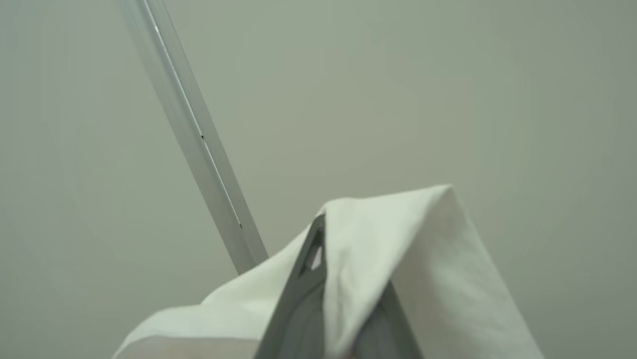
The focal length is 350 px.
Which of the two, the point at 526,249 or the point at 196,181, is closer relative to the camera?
the point at 526,249

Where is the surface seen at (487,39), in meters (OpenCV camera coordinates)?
(0.193, -0.160, 0.401)

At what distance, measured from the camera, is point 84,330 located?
26.61 inches

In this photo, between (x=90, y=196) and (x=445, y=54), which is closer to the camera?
(x=445, y=54)

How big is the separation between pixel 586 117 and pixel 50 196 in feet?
2.66

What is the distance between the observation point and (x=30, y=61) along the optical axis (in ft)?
1.81

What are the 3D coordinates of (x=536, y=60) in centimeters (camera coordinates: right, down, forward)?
(24.6, -13.5, 39.4)

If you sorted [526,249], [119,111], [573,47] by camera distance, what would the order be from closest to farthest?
[573,47] < [526,249] < [119,111]

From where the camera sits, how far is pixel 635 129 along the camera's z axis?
38.7 centimetres

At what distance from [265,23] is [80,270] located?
551 millimetres

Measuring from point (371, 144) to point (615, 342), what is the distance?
0.43m

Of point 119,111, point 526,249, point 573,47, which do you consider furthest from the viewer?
point 119,111

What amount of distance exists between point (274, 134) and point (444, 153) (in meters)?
0.23

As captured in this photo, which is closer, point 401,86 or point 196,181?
point 401,86

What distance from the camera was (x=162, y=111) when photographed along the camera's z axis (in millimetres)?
524

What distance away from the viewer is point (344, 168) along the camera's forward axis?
1.594ft

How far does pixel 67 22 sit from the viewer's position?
0.52 meters

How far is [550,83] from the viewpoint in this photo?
39.6 centimetres

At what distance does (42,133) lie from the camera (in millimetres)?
582

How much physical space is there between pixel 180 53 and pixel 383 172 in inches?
12.86

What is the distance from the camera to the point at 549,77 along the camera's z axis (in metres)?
0.39

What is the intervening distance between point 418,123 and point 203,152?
310mm

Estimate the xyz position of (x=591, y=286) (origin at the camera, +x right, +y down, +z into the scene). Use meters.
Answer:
(0.361, 0.142, 0.446)
